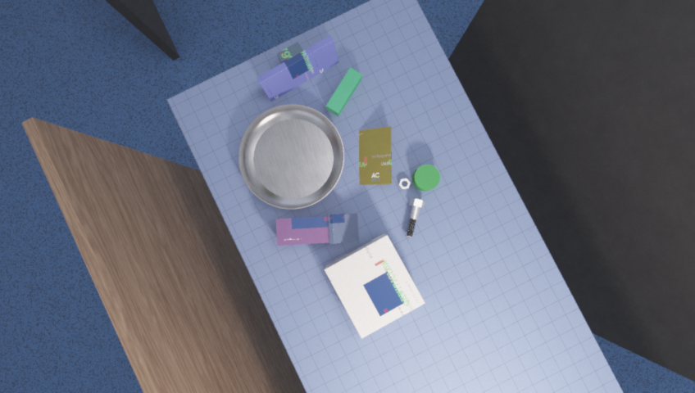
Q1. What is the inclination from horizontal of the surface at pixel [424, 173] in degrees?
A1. 0°

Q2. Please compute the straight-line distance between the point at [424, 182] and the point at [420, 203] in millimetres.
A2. 41mm

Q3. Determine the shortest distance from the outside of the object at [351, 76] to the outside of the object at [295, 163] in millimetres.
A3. 17mm

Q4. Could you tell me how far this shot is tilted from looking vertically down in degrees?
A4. 3°

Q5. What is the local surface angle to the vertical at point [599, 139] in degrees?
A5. 0°

